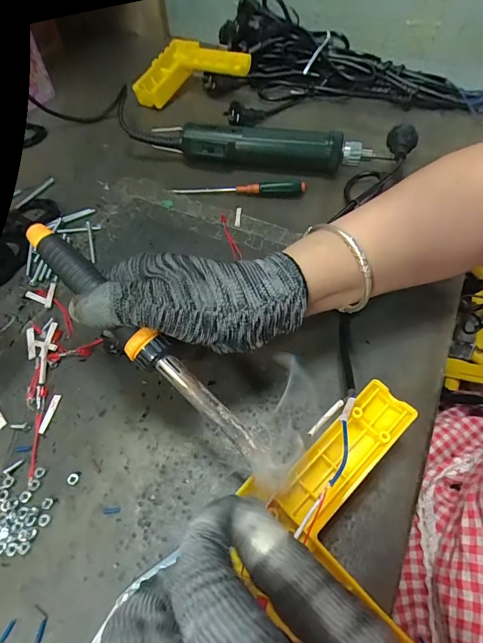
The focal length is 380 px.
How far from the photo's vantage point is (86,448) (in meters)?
0.27

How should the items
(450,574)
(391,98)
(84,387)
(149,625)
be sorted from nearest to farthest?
(149,625), (450,574), (84,387), (391,98)

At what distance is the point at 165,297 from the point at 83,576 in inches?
6.77

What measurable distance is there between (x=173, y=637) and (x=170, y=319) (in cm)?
13.4

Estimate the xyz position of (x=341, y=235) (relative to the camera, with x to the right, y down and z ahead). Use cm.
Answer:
(6.5, -5.5, 24.4)

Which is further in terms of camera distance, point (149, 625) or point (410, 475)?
point (410, 475)

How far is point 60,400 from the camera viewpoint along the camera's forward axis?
288 millimetres

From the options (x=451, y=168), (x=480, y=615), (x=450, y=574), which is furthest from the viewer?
(x=451, y=168)

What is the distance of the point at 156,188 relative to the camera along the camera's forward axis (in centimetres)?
43.7

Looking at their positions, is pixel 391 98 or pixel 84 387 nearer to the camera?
pixel 84 387

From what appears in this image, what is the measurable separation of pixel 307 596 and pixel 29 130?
0.60 meters

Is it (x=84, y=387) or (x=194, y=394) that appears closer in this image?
(x=194, y=394)

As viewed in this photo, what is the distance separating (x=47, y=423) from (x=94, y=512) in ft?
0.25

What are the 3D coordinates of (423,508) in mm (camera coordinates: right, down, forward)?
(138, 142, 287)

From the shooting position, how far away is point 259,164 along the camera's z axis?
447 millimetres

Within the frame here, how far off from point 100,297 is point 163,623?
0.14 meters

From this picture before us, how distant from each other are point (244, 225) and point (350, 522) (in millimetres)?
289

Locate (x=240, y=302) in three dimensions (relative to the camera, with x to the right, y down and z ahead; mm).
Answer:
(-1, -11, 216)

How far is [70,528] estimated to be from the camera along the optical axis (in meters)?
0.24

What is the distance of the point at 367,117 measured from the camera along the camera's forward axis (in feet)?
1.75

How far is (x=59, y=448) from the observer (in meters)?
0.27

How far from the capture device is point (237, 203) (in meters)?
0.42

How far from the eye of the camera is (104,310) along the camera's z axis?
0.20 metres
